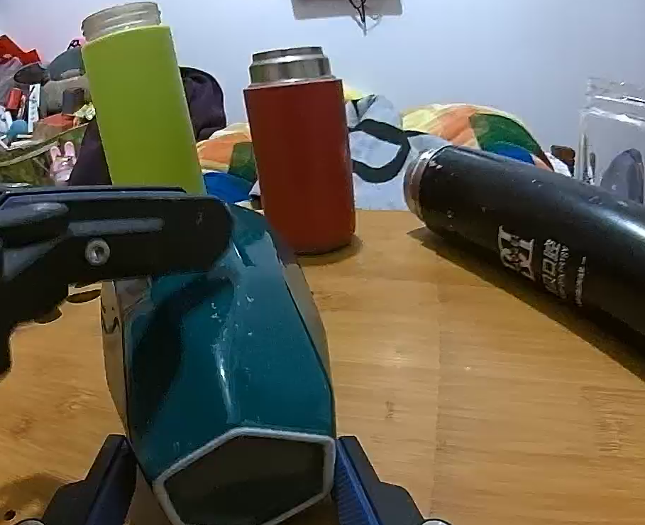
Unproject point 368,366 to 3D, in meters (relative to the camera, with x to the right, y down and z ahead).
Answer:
(0.020, 0.042, 0.176)

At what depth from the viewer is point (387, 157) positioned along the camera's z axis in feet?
1.859

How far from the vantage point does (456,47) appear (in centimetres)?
152.1

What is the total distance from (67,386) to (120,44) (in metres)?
0.205

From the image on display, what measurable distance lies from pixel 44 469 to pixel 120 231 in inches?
4.43

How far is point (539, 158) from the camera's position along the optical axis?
79.3 cm

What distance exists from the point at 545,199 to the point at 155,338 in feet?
0.640

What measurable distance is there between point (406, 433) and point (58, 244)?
12.4 centimetres

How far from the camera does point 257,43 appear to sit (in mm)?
1642

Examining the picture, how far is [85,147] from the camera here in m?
0.970

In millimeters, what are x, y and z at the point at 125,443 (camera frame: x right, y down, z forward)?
(-49, 46, 97)

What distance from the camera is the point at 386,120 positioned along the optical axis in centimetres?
63.3

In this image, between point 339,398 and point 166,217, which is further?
point 339,398

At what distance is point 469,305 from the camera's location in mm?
216

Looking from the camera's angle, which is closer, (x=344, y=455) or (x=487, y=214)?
(x=344, y=455)

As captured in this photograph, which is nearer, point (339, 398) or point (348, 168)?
point (339, 398)

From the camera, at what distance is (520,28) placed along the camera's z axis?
141.8cm
